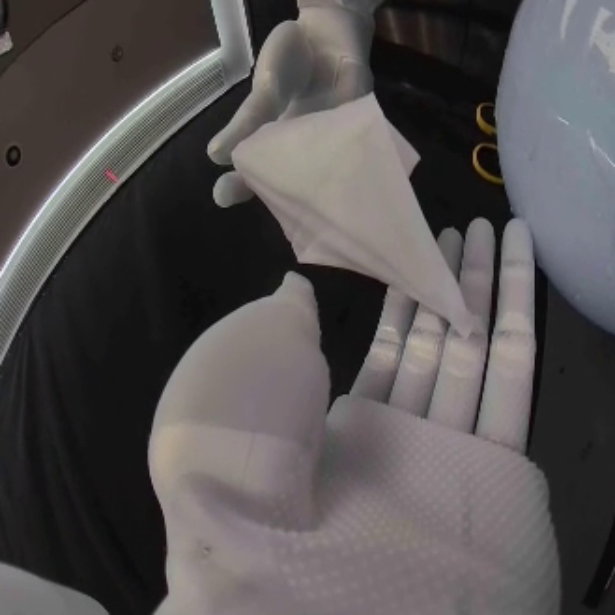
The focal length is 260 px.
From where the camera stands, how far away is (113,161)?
0.983 metres

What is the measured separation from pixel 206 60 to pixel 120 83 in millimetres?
484

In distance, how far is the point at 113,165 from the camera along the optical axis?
0.990m

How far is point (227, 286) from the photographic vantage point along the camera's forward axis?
0.726 meters

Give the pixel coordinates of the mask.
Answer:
(354,197)

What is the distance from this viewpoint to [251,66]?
124.3 centimetres

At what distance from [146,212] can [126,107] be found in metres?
0.496

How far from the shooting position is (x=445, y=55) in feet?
2.436

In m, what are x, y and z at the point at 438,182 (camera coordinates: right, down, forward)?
(0.430, -0.329, 0.728)

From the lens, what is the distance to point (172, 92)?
41.43 inches

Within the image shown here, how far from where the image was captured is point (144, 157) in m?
1.102

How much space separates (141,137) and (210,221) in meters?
0.697

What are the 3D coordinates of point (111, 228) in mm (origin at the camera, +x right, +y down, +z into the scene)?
(-895, -263, 947)

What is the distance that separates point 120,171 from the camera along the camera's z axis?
102.7 cm

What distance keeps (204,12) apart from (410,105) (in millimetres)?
1139
